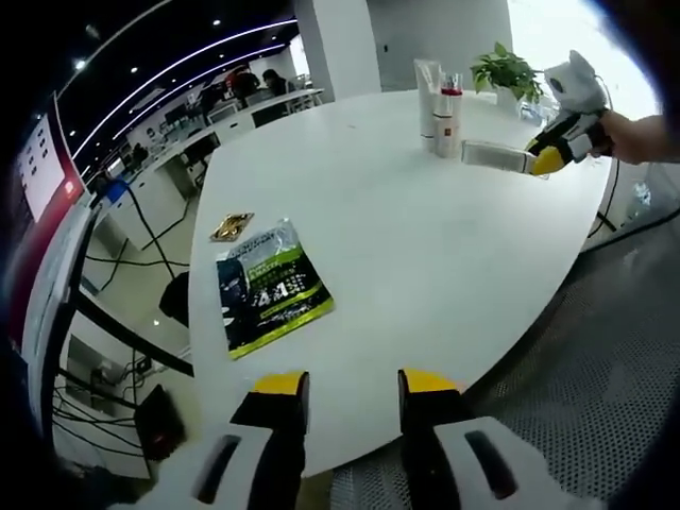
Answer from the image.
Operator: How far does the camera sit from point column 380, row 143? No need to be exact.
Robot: 42 centimetres
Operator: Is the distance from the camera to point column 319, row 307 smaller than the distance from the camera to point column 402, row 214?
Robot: yep
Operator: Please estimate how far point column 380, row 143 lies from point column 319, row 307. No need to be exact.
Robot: 38 centimetres
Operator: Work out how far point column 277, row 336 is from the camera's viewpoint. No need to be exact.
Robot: 19 centimetres
